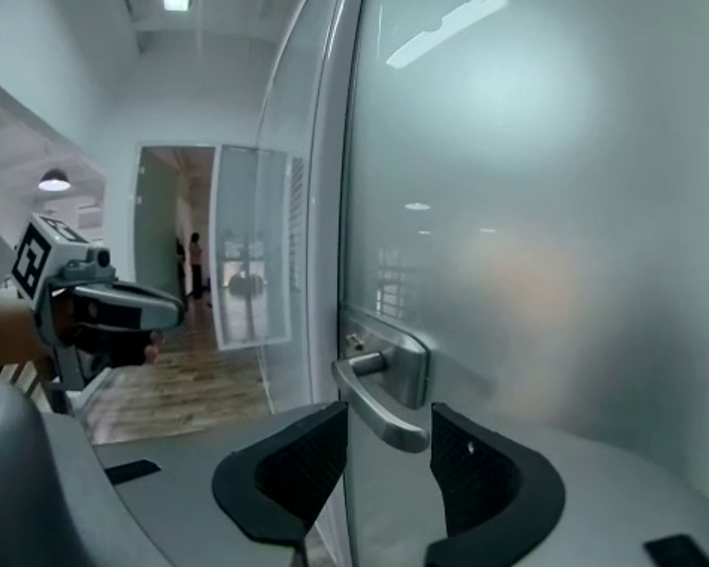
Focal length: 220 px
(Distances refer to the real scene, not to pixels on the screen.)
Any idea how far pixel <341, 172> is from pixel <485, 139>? They're about 21.0 cm apart.
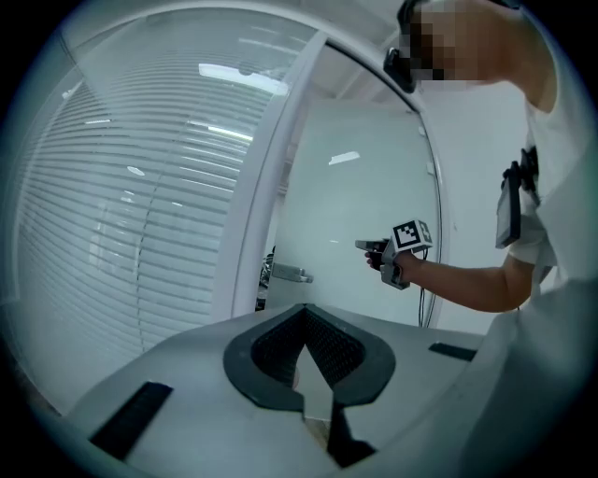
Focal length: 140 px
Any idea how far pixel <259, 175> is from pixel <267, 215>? They're about 8.0 cm apart.
